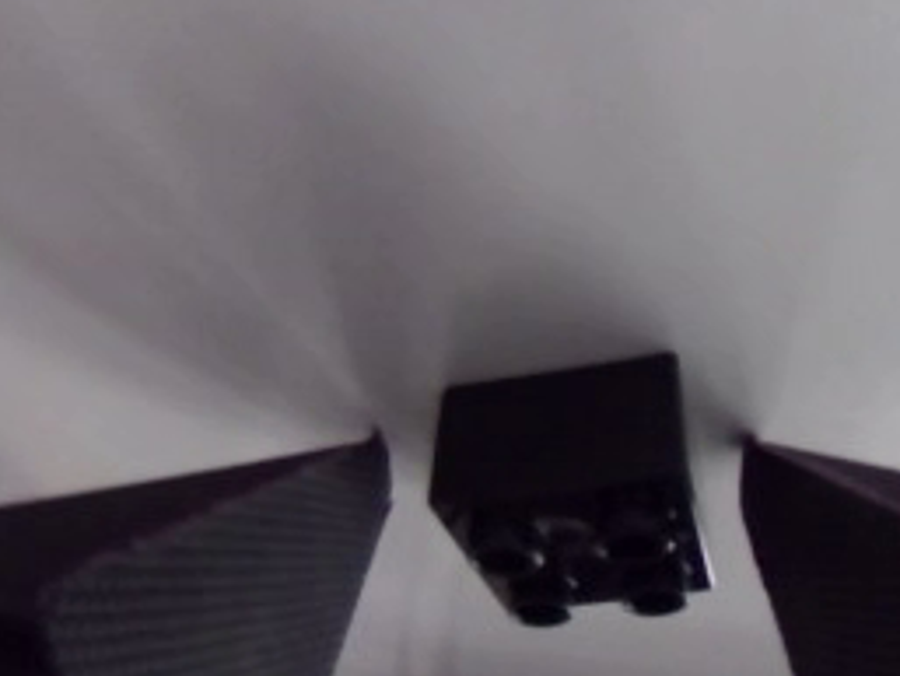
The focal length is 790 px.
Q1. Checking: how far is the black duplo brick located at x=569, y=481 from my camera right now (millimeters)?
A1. 90 millimeters

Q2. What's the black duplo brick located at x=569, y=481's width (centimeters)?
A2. 3 centimeters

